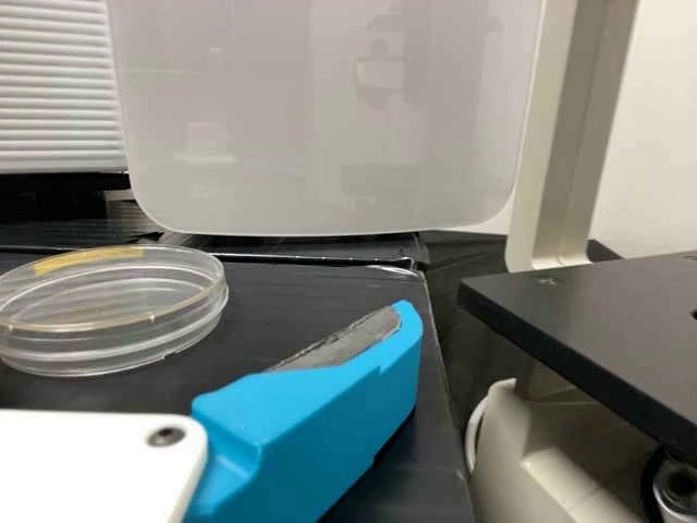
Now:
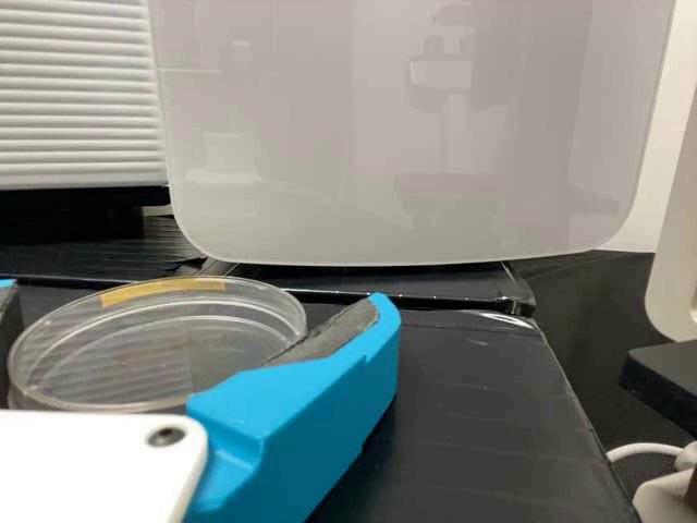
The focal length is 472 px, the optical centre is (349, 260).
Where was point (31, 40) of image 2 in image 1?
[7, 43]
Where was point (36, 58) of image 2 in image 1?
[11, 58]
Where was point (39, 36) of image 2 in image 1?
[14, 40]
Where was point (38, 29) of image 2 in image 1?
[13, 34]
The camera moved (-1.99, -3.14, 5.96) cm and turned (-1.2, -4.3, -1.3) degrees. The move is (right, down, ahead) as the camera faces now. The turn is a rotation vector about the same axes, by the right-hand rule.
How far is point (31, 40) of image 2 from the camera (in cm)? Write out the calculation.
Same point in image 1: (7, 43)
Lens distortion: small
Without the rotation = (7, 43) rotated by (1.2, 4.3, 1.3) degrees = (60, 35)
Disparity in x = 60 - 31 = 29 px
Pixels from centre = 60 - 349 = -289 px
Depth = (focal length * move right - pixels from centre * move ahead) / disparity = (472 * (-1.99) - (-289) * 5.96) / 29 = (-939.28 - (-1722.44)) / 29 = 783.16 / 29 = 27.0 cm
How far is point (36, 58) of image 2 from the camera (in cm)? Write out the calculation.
Same point in image 1: (11, 58)
Lens distortion: small
Without the rotation = (11, 58) rotated by (1.2, 4.3, 1.3) degrees = (64, 49)
Disparity in x = 64 - 36 = 28 px
Pixels from centre = 64 - 349 = -285 px
Depth = (focal length * move right - pixels from centre * move ahead) / disparity = (472 * (-1.99) - (-285) * 5.96) / 28 = (-939.28 - (-1698.6)) / 28 = 759.32 / 28 = 27.1 cm
